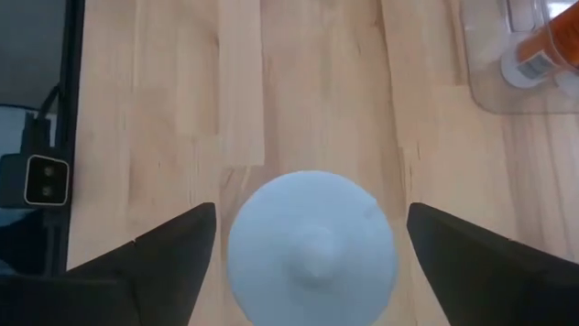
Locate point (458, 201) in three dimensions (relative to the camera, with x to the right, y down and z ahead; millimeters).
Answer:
(172, 39, 302)

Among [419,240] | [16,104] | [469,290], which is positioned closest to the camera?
[469,290]

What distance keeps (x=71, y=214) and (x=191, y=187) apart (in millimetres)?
122

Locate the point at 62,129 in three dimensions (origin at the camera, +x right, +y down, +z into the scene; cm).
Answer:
(-23.3, -3.4, 30.0)

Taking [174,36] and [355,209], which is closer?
[355,209]

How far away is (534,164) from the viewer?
31.0 centimetres

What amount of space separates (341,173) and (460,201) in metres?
0.125

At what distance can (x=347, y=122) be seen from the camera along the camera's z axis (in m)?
0.312

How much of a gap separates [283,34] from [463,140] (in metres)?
0.224

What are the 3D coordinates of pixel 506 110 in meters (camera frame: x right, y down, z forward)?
(0.232, -0.056, 0.317)

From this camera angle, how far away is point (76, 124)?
30.5cm

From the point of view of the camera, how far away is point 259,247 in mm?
79

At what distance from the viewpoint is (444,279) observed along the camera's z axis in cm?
8.6

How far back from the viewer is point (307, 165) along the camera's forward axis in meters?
0.303

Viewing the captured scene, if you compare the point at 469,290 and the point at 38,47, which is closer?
the point at 469,290

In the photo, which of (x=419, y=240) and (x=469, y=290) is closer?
(x=469, y=290)

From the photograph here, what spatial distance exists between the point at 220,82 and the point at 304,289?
27.9cm

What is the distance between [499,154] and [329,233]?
1.034 ft

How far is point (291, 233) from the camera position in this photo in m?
0.078

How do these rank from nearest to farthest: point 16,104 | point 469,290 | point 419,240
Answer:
point 469,290, point 419,240, point 16,104

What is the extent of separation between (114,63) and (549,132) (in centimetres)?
47.3

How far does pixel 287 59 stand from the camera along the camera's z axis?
322 mm

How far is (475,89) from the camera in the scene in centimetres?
32.1
